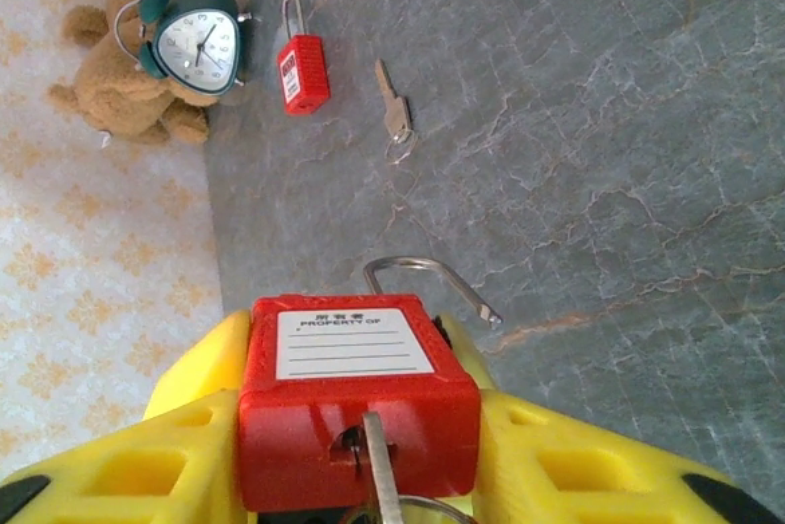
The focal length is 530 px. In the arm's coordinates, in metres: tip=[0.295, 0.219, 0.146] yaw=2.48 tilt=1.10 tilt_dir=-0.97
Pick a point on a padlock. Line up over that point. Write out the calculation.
Padlock: at (359, 401)
Spot straight below the gripper: (747, 305)
Offset right in the picture ≈ 0.012 m, ignoring height (the point only appears left of the landing spot because of the viewpoint)
Offset up in the picture ≈ 0.011 m, ignoring height (the point only appears below the landing spot because of the viewpoint)
Picture right, in the arm's axes = (cos(yaw), sin(yaw)) = (cos(2.48), sin(2.48)) = (-0.789, 0.614)
Picture up, in the arm's axes = (-sin(yaw), cos(yaw)) = (-0.614, -0.789)
Move = offset right × picture right + offset up × picture up = 0.012 × (-0.789, 0.614) + 0.011 × (-0.614, -0.789) = (-0.016, -0.001) m
Target = tip + move = (0.295, 0.219) + (-0.016, -0.001) = (0.279, 0.218) m
Length of the move = √((-0.016)² + (-0.001)²) = 0.016 m
Lined up already (within 0.02 m)? 0.016 < 0.02, so yes
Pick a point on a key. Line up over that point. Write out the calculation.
Key: at (381, 484)
Spot straight below the gripper: (747, 305)
Offset right in the picture ≈ 0.021 m, ignoring height (the point only appears left of the landing spot because of the viewpoint)
Offset up in the picture ≈ 0.004 m
Picture right, in the arm's axes = (cos(yaw), sin(yaw)) = (cos(2.48), sin(2.48)) = (-0.789, 0.614)
Picture up, in the arm's axes = (-sin(yaw), cos(yaw)) = (-0.614, -0.789)
Move = offset right × picture right + offset up × picture up = 0.021 × (-0.789, 0.614) + 0.004 × (-0.614, -0.789) = (-0.019, 0.010) m
Target = tip + move = (0.295, 0.219) + (-0.019, 0.010) = (0.276, 0.229) m
Length of the move = √((-0.019)² + 0.010²) = 0.021 m
Lined up already (within 0.02 m)? 0.021 ≥ 0.02, so no
